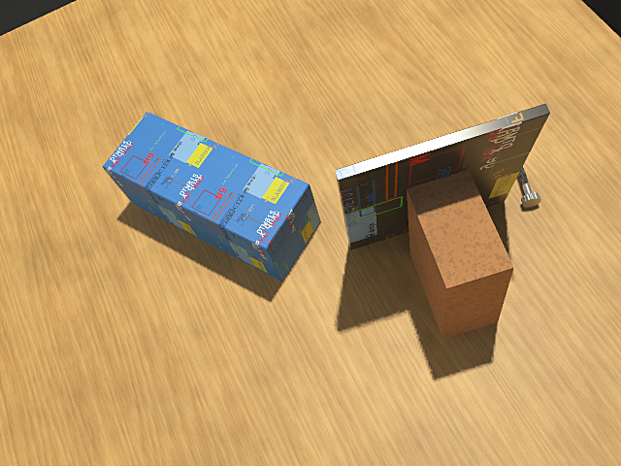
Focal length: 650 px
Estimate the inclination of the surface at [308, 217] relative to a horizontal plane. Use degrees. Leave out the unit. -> 90
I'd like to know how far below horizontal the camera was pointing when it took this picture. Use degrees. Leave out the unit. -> 62
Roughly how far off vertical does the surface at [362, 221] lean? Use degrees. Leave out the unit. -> 10
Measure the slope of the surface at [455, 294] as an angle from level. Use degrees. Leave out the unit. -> 90
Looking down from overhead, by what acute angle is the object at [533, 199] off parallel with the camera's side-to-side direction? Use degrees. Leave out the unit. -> 82
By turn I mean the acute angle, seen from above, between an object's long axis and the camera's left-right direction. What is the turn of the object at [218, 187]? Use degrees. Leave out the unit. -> 31
